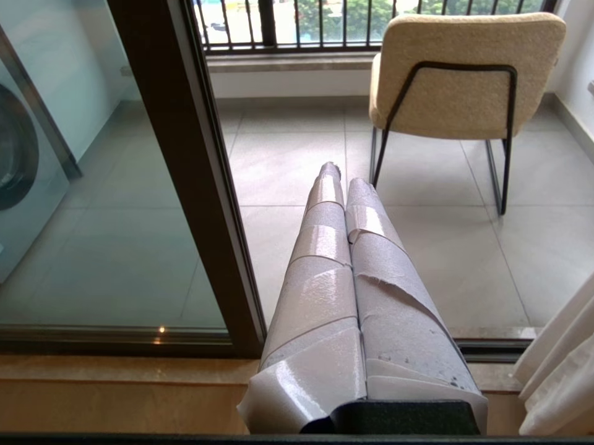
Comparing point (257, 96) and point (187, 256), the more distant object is point (257, 96).
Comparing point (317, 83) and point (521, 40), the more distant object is point (317, 83).
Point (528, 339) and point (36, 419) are one hundred thirty-seven centimetres apart.
